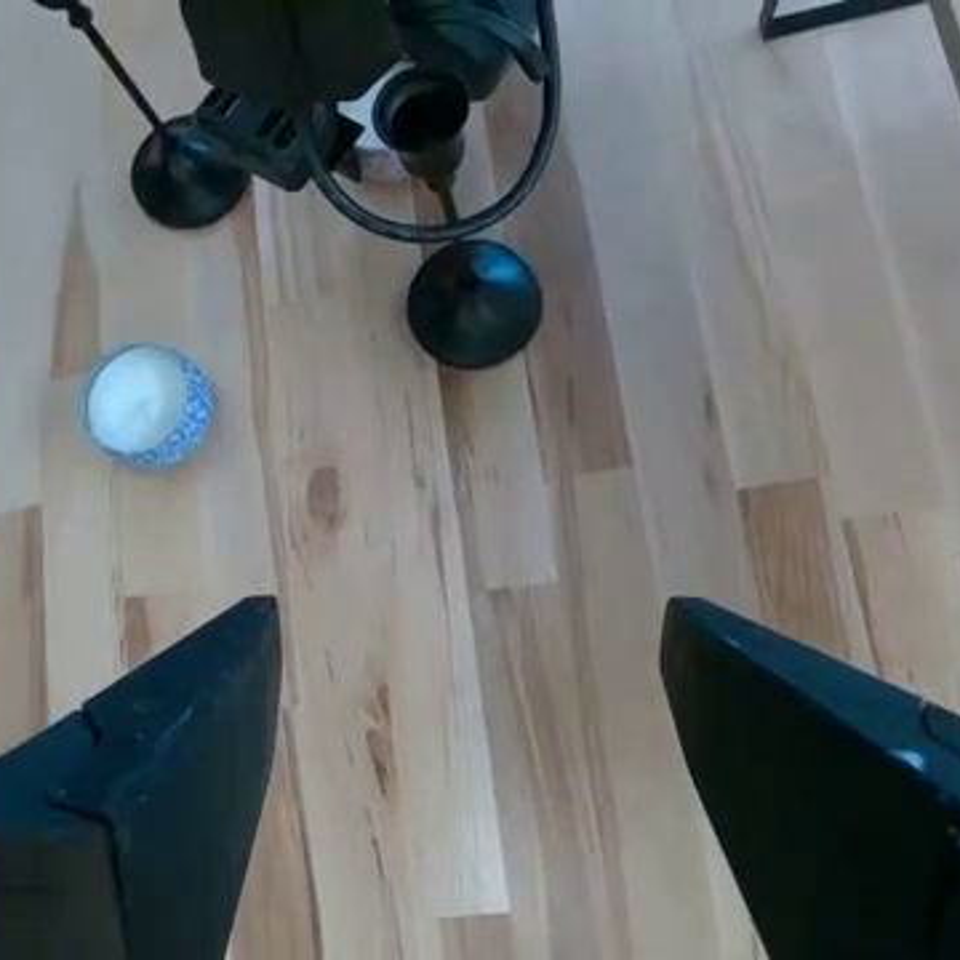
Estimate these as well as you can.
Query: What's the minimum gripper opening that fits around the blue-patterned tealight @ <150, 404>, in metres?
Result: 0.064 m
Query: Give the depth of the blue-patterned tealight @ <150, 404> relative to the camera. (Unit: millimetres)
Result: 435 mm
